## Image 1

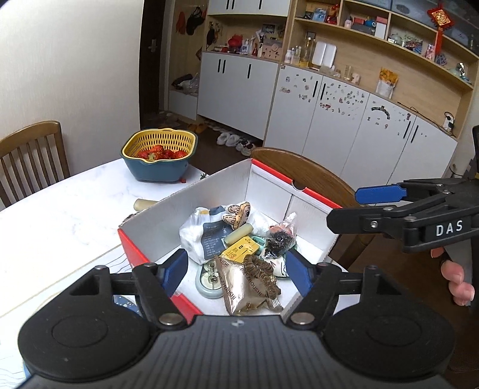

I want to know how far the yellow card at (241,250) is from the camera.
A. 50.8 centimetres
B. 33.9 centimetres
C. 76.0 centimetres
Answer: B.
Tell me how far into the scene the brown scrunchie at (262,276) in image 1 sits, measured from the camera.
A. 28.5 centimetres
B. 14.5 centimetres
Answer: A.
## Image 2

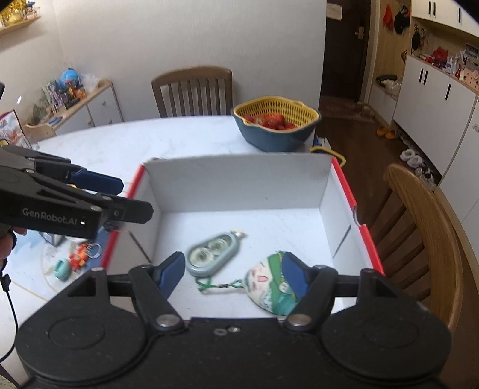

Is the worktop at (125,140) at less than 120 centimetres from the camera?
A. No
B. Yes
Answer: B.
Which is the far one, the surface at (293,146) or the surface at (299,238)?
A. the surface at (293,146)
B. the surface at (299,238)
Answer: A.
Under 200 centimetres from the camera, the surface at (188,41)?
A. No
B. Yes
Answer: B.
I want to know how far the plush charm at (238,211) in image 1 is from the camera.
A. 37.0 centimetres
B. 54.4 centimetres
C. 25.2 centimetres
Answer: A.
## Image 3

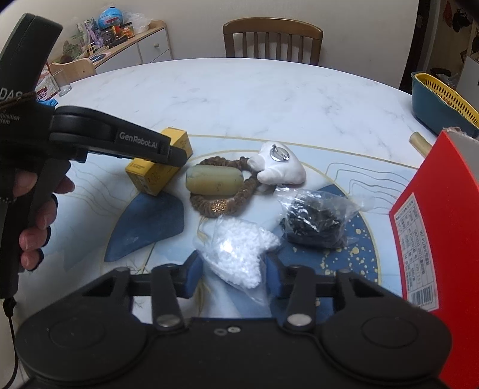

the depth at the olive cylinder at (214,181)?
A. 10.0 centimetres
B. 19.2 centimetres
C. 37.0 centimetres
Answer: B.
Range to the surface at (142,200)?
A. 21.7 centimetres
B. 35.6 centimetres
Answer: A.
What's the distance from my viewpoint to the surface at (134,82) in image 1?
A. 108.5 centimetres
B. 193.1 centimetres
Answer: A.
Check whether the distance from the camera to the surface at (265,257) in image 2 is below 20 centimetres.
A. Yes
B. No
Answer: B.
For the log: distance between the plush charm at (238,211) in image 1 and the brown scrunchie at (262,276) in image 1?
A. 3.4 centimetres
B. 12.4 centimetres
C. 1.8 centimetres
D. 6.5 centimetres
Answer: B.
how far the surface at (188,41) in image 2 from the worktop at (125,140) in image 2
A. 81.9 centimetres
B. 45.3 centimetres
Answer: A.
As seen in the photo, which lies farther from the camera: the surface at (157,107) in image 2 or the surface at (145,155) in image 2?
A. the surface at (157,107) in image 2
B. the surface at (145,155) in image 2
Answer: A.
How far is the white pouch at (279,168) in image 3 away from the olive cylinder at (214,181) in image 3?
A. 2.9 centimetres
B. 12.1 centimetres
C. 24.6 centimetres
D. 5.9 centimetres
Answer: D.
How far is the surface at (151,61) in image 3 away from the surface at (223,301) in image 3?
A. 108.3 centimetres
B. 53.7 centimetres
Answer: A.
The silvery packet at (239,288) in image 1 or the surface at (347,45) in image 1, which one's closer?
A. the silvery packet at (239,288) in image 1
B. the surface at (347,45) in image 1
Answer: A.
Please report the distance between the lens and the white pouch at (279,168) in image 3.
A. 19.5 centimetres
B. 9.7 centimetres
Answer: A.
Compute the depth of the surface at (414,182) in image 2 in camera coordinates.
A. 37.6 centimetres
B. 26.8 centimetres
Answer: A.
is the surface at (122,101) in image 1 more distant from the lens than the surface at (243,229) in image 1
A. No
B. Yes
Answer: B.
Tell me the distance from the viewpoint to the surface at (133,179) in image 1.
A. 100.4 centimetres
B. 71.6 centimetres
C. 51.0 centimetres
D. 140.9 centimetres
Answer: C.
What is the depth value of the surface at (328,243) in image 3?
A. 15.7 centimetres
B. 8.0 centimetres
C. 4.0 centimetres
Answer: A.
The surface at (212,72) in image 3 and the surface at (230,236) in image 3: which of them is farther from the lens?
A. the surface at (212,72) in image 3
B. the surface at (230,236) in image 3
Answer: A.
